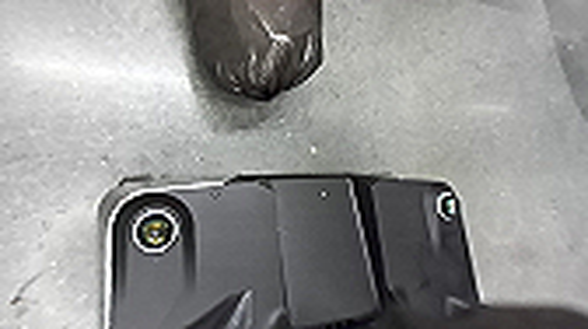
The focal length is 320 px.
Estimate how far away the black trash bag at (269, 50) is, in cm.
66.6
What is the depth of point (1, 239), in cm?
58.7
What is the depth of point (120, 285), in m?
0.400
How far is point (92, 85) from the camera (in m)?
0.669
